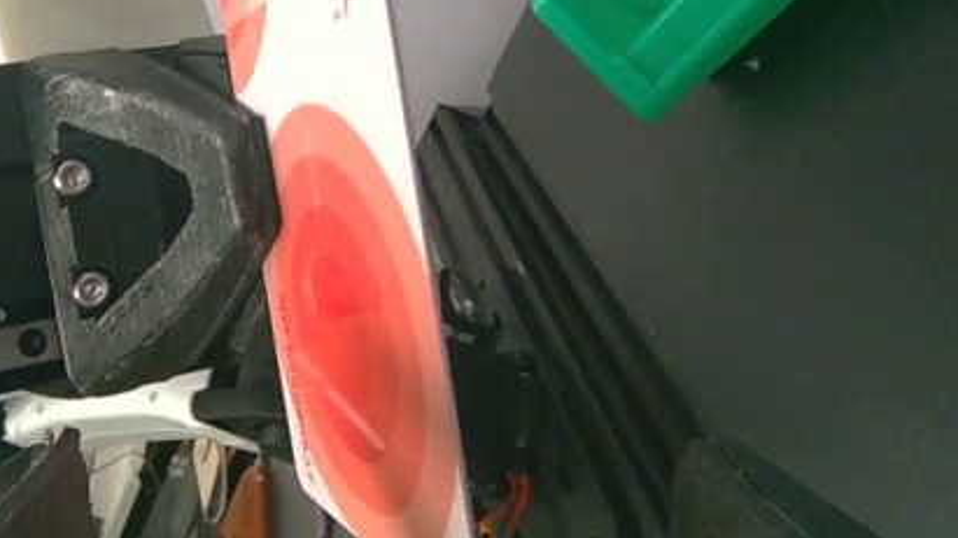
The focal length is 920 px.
> To lose sight of the card at (306,10) as quickly as possible by panning, which way should the camera go, left or right?
Right.
> If this photo were printed on thin paper and viewed from the front, which side would the card at (306,10) be on, right or left?
Left.
